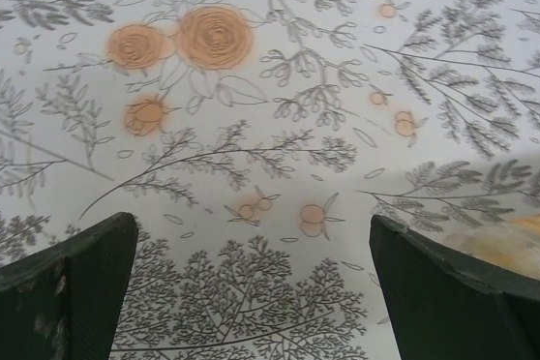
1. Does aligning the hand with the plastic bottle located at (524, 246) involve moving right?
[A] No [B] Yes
B
